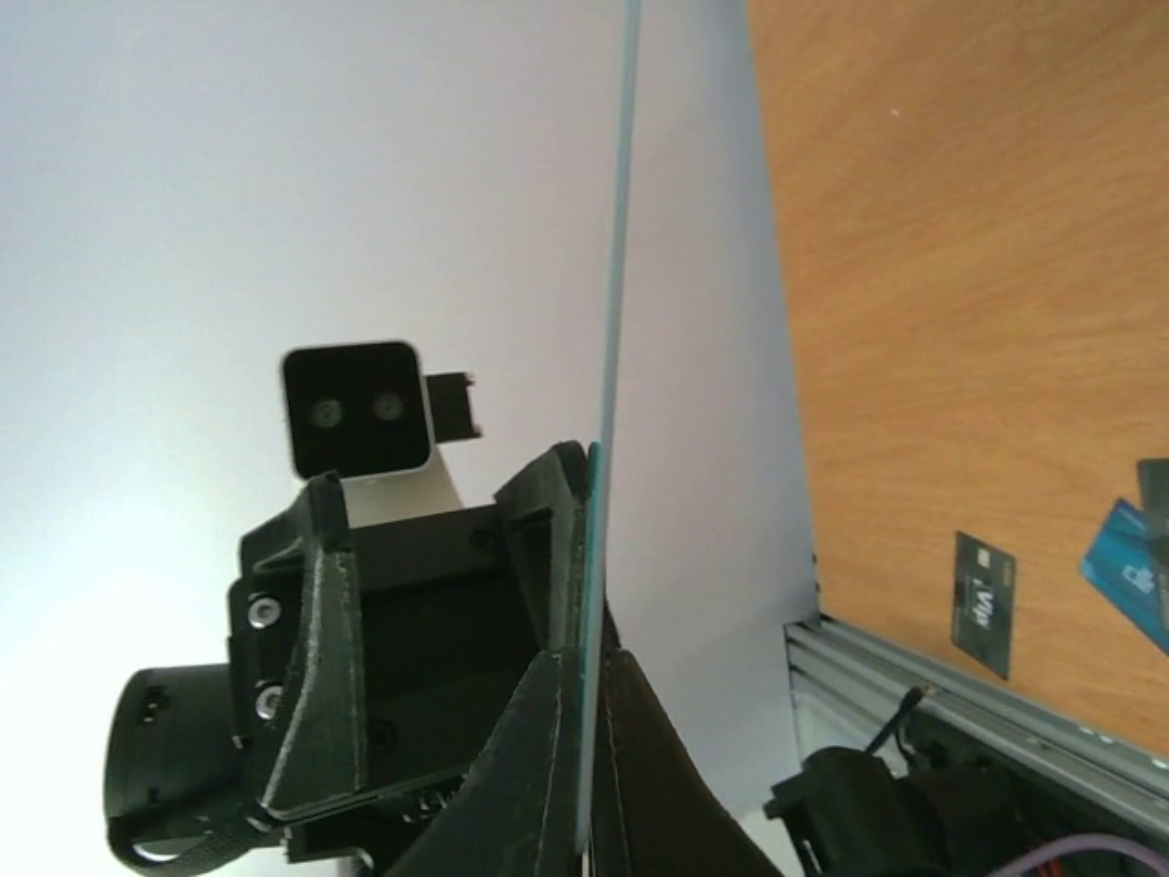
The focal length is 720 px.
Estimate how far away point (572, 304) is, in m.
0.740
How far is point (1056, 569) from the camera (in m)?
0.407
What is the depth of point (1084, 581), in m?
0.389
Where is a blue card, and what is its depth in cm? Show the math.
Position in the image: (1118, 565)
Endpoints: (1096, 586), (1153, 574)
Apparent size = √((1153 - 1096)² + (586 - 574)²) = 58 px
Physical size ≈ 2.9 cm
Depth = focal length × physical size / apparent size = 720 × 2.9 / 58 = 36.0 cm
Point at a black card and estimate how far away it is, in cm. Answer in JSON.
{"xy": [983, 570], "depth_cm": 46.6}
